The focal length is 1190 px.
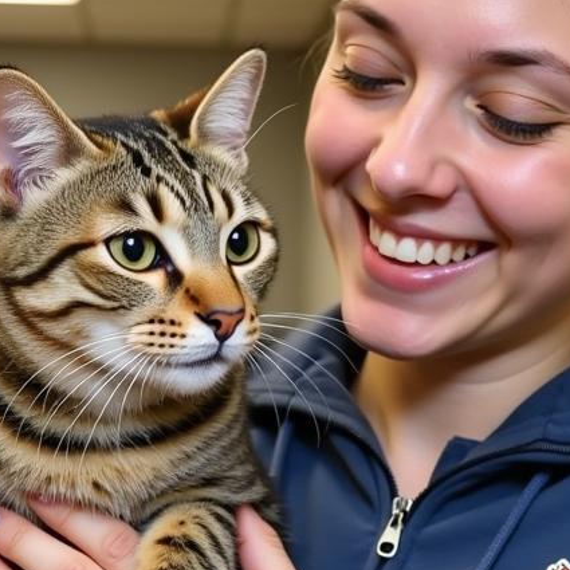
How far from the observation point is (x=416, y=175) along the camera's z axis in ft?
3.20

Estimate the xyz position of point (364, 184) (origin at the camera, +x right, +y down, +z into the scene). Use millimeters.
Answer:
(70, -87, 1055)

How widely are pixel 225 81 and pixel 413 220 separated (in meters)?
0.38

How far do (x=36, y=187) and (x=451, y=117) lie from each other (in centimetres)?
44

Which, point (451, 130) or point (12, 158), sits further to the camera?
point (12, 158)

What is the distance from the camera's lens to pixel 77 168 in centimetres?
120

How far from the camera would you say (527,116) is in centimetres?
98

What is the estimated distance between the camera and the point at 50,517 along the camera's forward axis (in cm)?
109

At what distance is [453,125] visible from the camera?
0.99m

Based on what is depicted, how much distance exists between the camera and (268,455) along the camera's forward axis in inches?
51.0

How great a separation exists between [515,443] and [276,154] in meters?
7.16

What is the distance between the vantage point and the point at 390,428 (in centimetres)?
117

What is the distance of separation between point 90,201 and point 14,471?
270mm

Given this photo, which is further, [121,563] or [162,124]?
[162,124]

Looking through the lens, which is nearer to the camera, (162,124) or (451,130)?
(451,130)

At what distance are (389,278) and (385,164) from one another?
0.35 feet

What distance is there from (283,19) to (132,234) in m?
6.37

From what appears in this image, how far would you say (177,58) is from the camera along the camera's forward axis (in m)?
8.13

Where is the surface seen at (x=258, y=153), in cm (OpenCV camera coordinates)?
(-17, -86, 795)

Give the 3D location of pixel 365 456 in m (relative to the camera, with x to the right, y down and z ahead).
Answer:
(0.08, 0.16, 1.12)

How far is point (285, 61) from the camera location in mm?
7994
